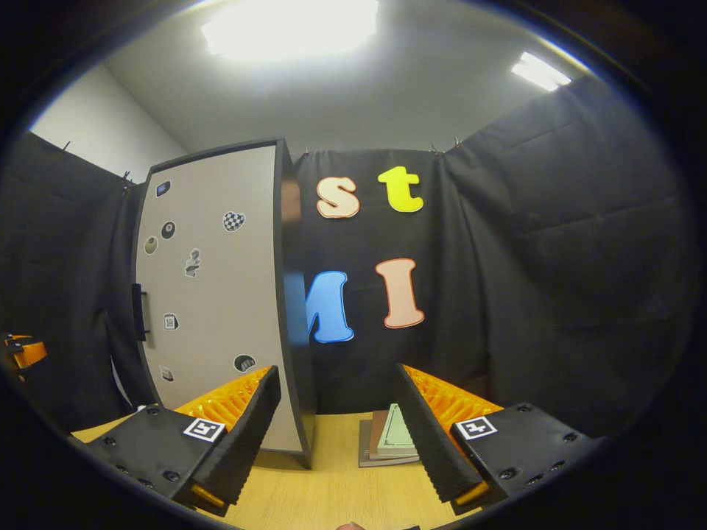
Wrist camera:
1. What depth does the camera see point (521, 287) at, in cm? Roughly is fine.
64 cm.
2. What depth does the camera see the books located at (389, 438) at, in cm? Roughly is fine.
41 cm.
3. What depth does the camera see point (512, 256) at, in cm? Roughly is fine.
69 cm.
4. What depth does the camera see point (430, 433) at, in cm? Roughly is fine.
7 cm.
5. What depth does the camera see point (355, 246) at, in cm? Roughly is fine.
95 cm.
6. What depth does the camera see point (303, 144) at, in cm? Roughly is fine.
126 cm.
